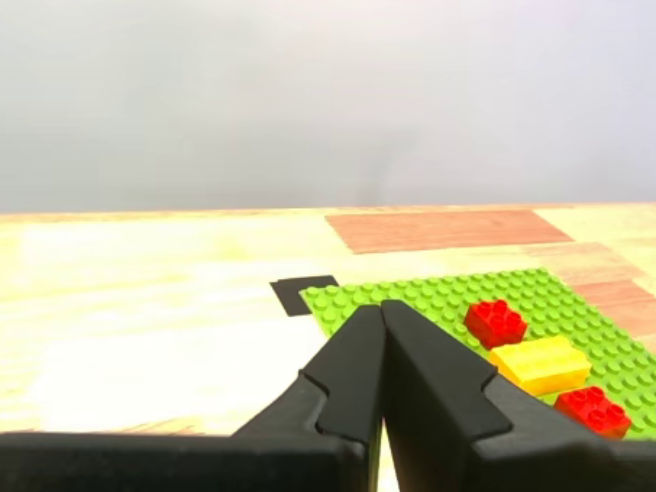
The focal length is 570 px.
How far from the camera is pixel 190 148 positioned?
102.6cm

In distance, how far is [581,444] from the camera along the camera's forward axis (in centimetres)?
3.9

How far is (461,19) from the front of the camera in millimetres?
1113

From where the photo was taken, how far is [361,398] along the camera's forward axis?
2.65 inches

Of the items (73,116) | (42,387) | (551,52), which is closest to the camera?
(42,387)

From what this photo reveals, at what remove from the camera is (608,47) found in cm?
128.3

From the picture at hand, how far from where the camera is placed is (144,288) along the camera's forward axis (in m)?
0.406

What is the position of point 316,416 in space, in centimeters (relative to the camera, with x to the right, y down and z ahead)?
(-0.1, 1.9, 6.3)

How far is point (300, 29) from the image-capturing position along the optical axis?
99.9 centimetres

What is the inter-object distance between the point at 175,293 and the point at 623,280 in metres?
0.435

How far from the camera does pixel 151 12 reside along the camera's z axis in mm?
890

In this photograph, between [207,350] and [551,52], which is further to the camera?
[551,52]

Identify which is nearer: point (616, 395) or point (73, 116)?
point (616, 395)

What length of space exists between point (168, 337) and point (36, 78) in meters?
0.696

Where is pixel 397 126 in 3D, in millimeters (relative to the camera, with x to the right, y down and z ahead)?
(145, -249, 1180)

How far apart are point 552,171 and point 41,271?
128.0 centimetres

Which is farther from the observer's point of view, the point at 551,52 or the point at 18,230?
the point at 551,52

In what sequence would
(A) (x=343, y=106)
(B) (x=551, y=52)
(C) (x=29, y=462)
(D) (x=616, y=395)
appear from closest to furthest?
1. (C) (x=29, y=462)
2. (D) (x=616, y=395)
3. (A) (x=343, y=106)
4. (B) (x=551, y=52)

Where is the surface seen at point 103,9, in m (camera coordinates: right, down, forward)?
(-0.347, -0.366, 0.860)

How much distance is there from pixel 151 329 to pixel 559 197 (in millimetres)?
1314

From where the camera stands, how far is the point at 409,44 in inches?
43.18
